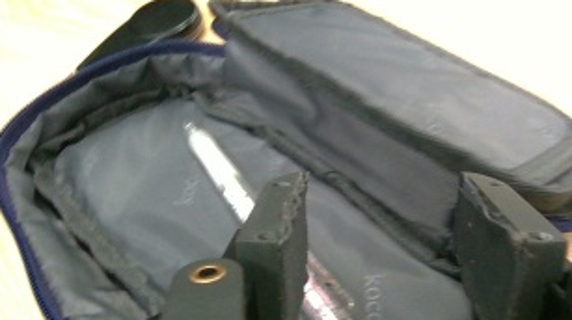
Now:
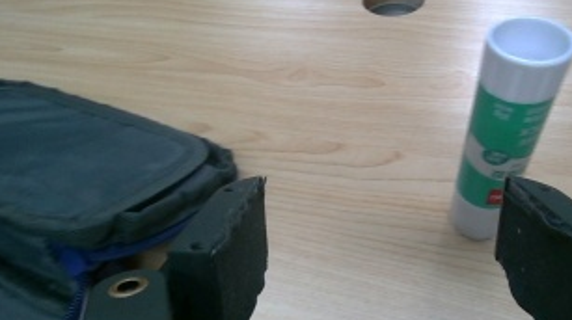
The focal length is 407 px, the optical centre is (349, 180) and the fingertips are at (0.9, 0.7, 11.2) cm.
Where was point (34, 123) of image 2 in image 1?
[389, 50]
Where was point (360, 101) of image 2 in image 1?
out of view
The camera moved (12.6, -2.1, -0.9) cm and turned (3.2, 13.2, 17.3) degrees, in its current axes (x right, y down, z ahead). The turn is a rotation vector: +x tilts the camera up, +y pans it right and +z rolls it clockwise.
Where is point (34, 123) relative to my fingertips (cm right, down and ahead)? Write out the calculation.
Same point in image 1: (389, 50)
Lens distortion: small
Corrected for the turn = (389, 50) rotated by (-3.2, -13.2, -17.3) degrees = (259, 81)
Parallax in x = 259 − 34 = 225 px
Pixels from centre = 259 − 349 = -90 px
Depth = (focal length × move right − pixels from centre × move ahead) / parallax = (407 × 12.6 − (-90) × (-0.9)) / 225 = (5128.2 − 81) / 225 = 5047.2 / 225 = 22.4 cm
Right of the camera ≈ -17.6 cm
Down from the camera ≈ -3.1 cm
Offset = (right, down, depth) − fingertips = (-17.6, -3.1, 22.4) − (0.9, 0.7, 11.2) = (-18.5, -3.8, 11.2) cm
Between the fingers? no
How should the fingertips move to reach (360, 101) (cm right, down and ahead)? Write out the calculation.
Same point in image 1: out of view, so can't triangulate
Depth ≈ 25.1 cm
Right of the camera = (x − centre x) × depth / focal length = (360 − 349) × 25.1 / 407 = 0.7 cm
Down from the camera = (y − centre y) × depth / focal length = (101 − 180) × 25.1 / 407 = -4.9 cm
Offset = (right, down, depth) − fingertips = (0.7, -4.9, 25.1) − (0.9, 0.7, 11.2) = (-0.2, -5.6, 13.9) cm
Between the fingers? no
